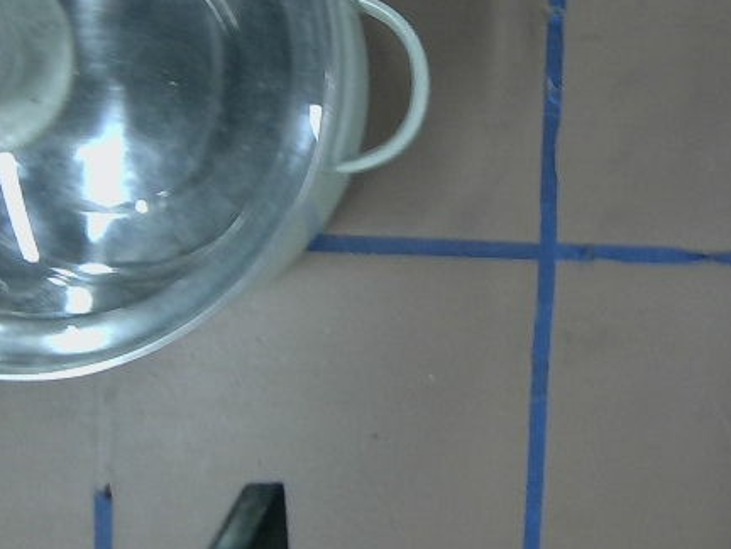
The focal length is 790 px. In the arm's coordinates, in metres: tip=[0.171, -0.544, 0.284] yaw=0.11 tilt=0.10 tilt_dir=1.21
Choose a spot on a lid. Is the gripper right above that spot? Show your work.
Lid: pixel (139, 144)
Where the gripper would land: (463, 302)
Offset right in the picture ≈ -0.160 m
Offset up in the picture ≈ 0.089 m
Picture right, in the arm's axes = (cos(yaw), sin(yaw)) = (cos(0.11), sin(0.11)) = (0.994, 0.110)
Picture up, in the arm's axes = (-sin(yaw), cos(yaw)) = (-0.110, 0.994)
Move = offset right × picture right + offset up × picture up = -0.160 × (0.994, 0.110) + 0.089 × (-0.110, 0.994) = (-0.169, 0.071) m
New position = tip + move = (0.171, -0.544) + (-0.169, 0.071) = (0.002, -0.473) m
Distance to move = √((-0.169)² + 0.071²) = 0.183 m
Lined up (within 0.02 m)? 0.183 ≥ 0.02, so no
